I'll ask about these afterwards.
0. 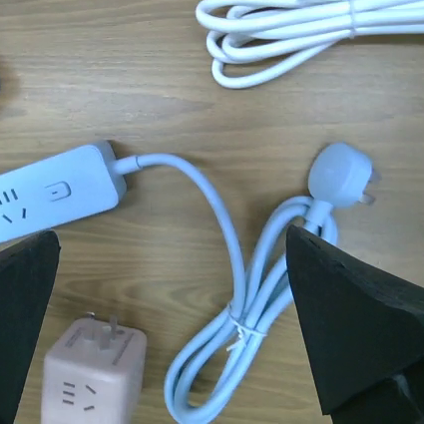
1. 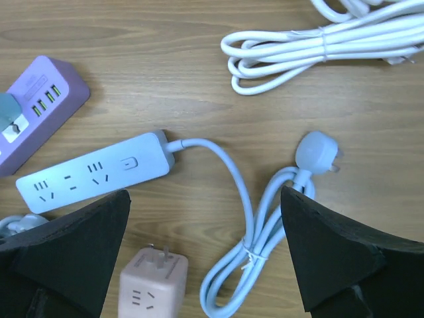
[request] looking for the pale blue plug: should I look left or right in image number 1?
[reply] Right.
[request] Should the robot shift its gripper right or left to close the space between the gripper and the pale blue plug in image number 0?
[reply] Right.
